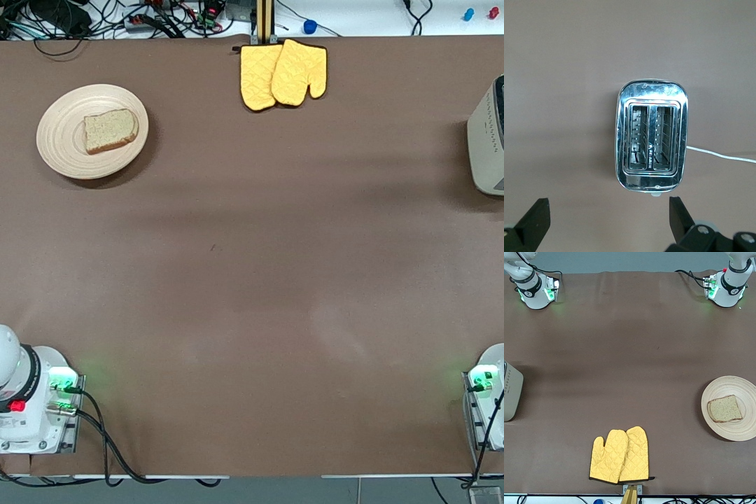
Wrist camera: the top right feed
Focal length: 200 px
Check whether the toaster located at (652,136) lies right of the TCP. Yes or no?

Yes.

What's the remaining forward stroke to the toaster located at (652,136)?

11.4 in.

